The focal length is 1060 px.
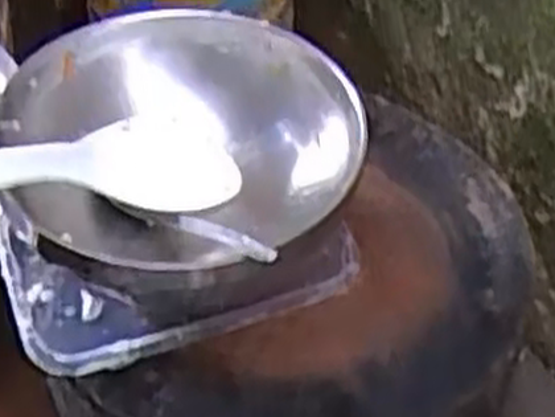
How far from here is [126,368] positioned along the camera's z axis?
1.650 feet

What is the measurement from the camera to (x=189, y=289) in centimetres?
45.5

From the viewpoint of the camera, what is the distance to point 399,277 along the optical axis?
1.777 ft

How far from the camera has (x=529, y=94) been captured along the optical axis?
0.67 meters

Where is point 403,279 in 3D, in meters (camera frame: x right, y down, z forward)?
(0.065, 0.036, 0.539)

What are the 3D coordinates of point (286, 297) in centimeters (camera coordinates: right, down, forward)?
(0.5, 4.3, 53.2)

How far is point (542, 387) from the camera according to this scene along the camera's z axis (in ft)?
2.31

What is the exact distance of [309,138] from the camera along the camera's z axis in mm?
519

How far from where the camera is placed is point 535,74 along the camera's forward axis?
66.3cm

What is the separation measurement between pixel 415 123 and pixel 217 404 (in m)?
0.21

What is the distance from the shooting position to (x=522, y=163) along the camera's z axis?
0.68 metres

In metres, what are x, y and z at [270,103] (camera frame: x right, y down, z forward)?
(-0.003, -0.055, 0.550)

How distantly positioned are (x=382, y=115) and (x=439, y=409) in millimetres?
205

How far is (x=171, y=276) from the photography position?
45.6 cm

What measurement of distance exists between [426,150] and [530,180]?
10.8 cm
